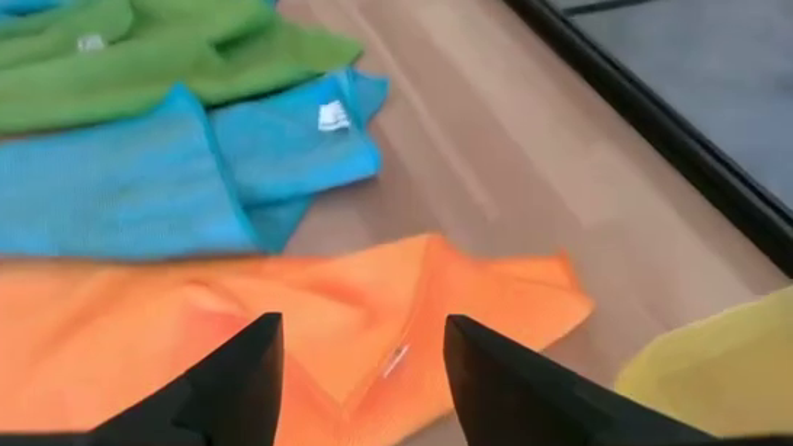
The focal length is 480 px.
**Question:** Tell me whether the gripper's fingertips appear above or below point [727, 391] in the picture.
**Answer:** above

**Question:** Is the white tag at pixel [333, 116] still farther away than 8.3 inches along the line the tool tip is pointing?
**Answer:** yes

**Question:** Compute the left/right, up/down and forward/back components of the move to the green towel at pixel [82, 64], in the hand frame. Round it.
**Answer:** left: 8 inches / up: 3 inches / forward: 12 inches

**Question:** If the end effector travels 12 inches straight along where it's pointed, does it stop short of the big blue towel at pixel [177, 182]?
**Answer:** no

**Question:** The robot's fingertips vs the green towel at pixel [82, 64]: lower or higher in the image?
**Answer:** lower

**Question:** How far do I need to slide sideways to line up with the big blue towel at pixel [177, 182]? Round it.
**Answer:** left: 4 inches

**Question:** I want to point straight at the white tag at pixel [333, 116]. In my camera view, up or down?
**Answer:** up

